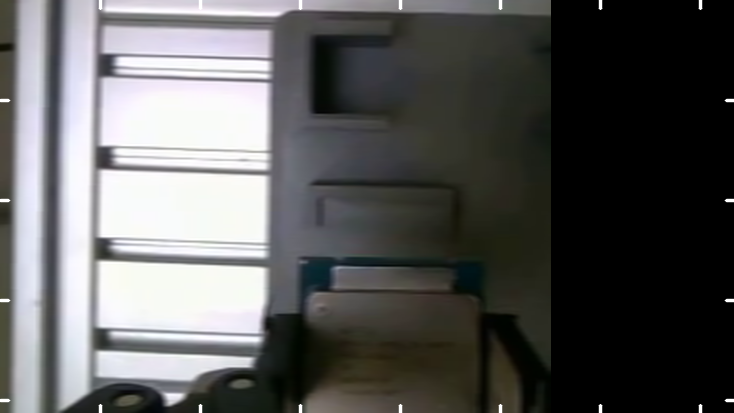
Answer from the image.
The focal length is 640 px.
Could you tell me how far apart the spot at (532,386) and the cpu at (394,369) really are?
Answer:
~1.6 inches
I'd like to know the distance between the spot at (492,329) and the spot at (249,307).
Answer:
~5.9 inches
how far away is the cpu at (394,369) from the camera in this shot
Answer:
~6.2 inches
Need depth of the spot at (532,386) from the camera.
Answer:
~4.7 inches
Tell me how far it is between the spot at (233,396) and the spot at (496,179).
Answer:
~7.0 inches
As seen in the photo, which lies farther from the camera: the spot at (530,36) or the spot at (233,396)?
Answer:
the spot at (530,36)
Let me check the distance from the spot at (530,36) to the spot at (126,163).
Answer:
~7.1 inches
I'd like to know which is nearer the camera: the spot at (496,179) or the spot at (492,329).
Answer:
the spot at (492,329)
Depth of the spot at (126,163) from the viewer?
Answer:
~11.2 inches
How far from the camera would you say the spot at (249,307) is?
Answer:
~11.3 inches
